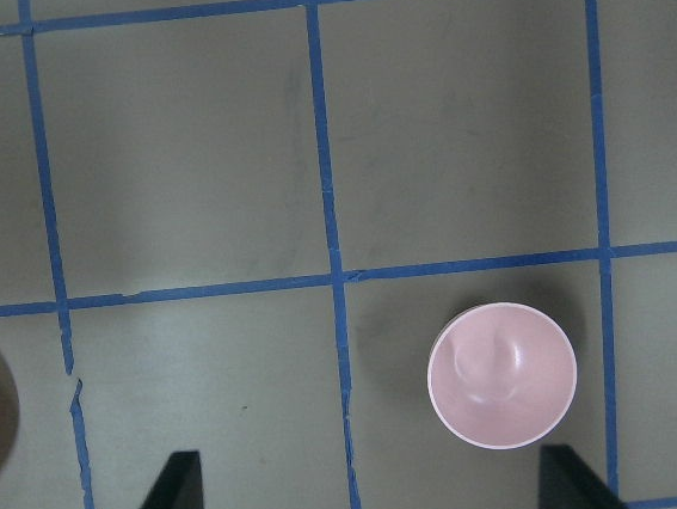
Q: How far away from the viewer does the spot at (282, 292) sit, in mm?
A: Close to 486 mm.
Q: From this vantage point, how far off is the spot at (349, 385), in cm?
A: Somewhere near 49.6 cm.
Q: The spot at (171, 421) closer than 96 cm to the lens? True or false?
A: true
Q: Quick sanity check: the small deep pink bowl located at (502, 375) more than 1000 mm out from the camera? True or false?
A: false
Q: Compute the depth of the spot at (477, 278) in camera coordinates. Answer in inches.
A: About 19.3 in from the camera.
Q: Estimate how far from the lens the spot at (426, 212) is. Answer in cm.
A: Around 48.4 cm.
